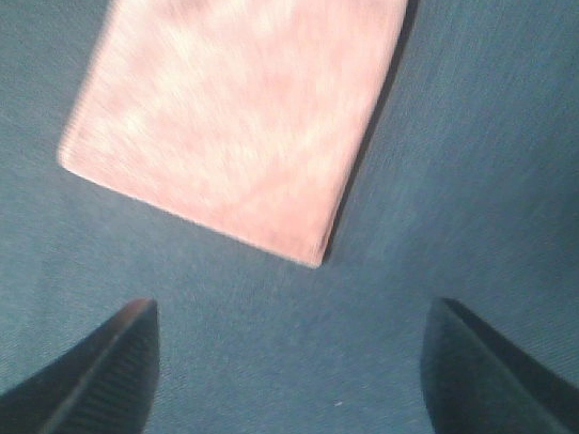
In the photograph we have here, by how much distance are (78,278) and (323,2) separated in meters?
0.227

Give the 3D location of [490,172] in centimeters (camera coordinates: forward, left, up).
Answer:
(28.8, -10.8, 2.4)

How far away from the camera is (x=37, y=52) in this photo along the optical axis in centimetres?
34.8

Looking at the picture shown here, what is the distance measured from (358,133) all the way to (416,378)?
0.455 ft

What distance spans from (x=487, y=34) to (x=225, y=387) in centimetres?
25.0

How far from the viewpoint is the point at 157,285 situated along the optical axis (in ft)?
1.092

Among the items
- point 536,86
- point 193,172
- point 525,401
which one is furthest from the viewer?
point 193,172

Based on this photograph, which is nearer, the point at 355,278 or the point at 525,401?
the point at 525,401

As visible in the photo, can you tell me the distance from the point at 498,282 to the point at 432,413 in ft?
0.622

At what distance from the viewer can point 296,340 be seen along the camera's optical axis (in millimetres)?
313

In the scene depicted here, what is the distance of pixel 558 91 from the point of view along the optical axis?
281 millimetres

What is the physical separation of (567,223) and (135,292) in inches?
9.90

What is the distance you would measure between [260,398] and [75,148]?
192 mm

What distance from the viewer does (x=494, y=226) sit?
0.288m

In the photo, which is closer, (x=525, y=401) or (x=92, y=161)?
(x=525, y=401)

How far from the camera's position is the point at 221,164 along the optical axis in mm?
311

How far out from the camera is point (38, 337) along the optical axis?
0.354 meters

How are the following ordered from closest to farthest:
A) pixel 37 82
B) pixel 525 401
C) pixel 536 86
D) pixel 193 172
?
1. pixel 525 401
2. pixel 536 86
3. pixel 193 172
4. pixel 37 82

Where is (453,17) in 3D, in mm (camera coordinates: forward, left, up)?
(292, -90, 110)

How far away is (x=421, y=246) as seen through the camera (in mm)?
296

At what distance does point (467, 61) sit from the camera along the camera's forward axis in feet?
0.954

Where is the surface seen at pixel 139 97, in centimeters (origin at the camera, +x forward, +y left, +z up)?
(32.3, 9.1, 7.2)
